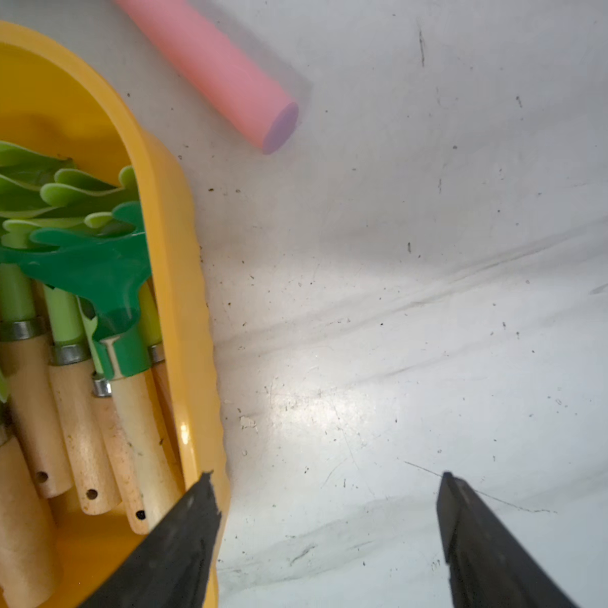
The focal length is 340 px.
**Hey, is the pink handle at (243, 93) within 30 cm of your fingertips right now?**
Yes.

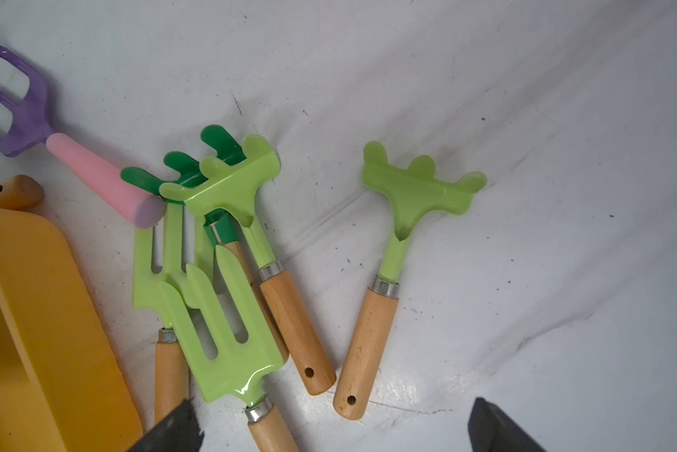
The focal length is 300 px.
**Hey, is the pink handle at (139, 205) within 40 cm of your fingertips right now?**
Yes.

